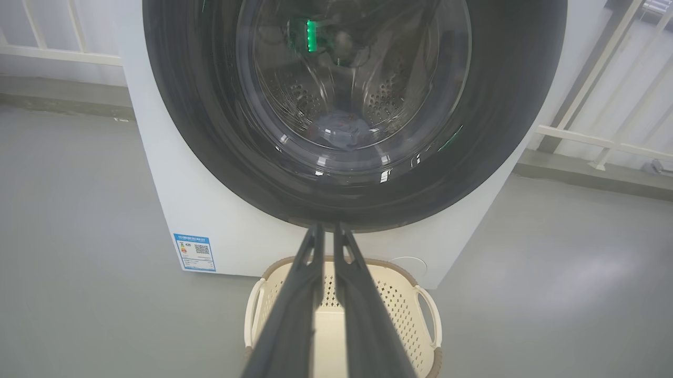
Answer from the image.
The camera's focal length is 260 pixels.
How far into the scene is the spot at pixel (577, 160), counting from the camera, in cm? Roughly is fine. ~151 centimetres
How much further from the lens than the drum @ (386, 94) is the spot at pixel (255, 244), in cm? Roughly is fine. ~16 centimetres
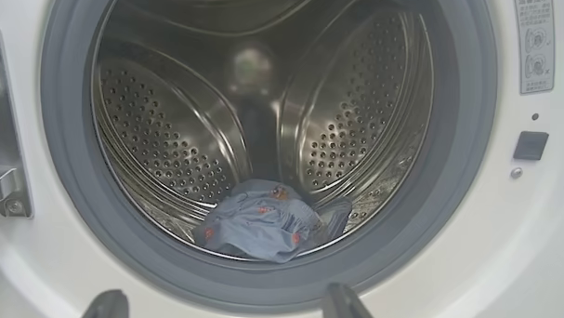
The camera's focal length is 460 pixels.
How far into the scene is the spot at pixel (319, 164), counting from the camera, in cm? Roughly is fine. ~70 centimetres
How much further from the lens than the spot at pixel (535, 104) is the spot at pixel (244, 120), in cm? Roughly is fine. ~34 centimetres
